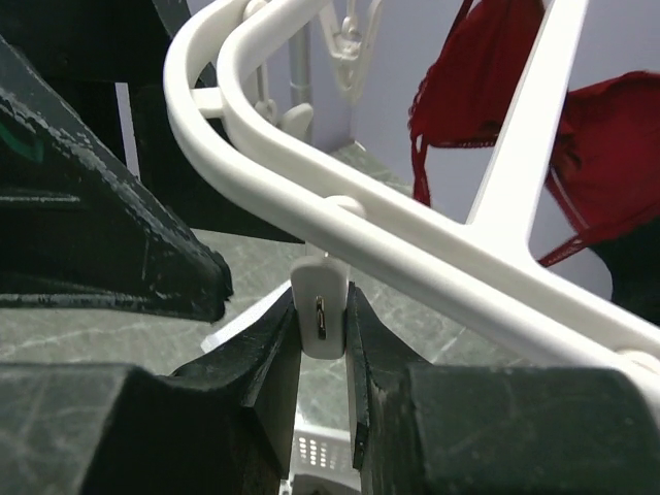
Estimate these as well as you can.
how about point x=86, y=254, is it farther than 7 in from the camera
Answer:
no
Quick one: depth of point x=329, y=222? No need to be exact. Use a full sentence.
Answer:
From the viewpoint of this photo, point x=329, y=222 is 3 in away.
Give the pixel coordinates of a small white plastic clip.
Answer:
x=323, y=304
